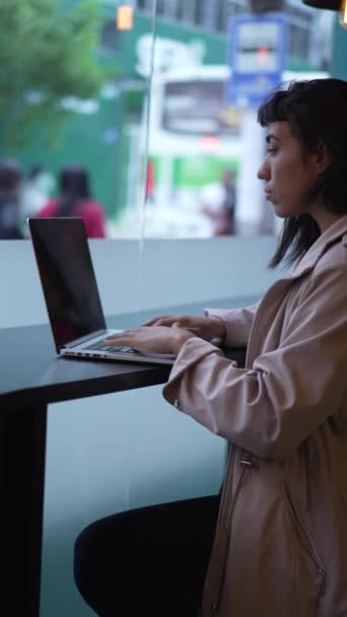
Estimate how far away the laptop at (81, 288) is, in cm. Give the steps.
Endpoints: (30, 218), (127, 362)
True size ~ 33.5 cm
Size in pixels = sqrt((127 - 30)**2 + (362 - 218)**2) = 174 px
Focal length ~ 830 px
Depth = focal length * true size / size in pixels = 830 * 33.5 / 174 = 159.8 cm
